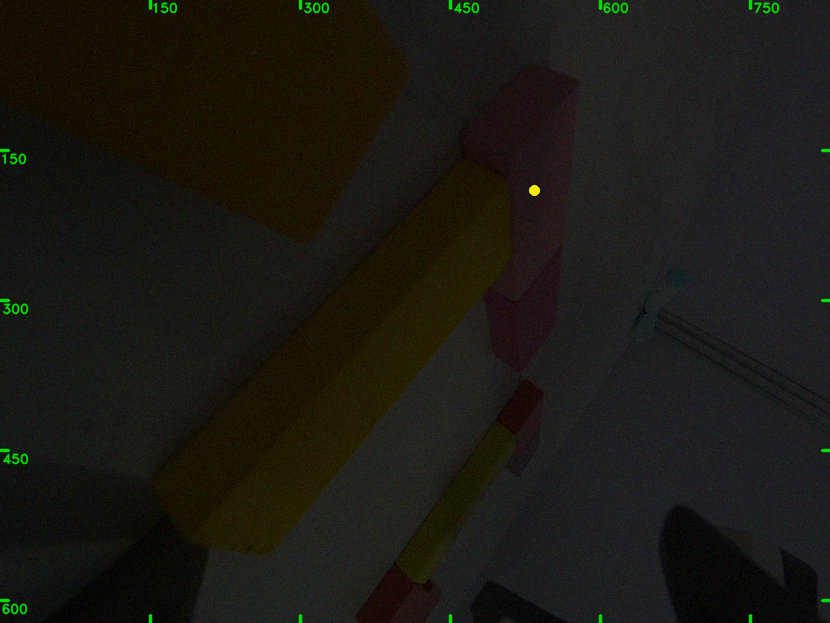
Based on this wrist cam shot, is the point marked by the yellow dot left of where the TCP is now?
no
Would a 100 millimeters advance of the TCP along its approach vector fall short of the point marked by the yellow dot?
no
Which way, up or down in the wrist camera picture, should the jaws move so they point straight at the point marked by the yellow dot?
up
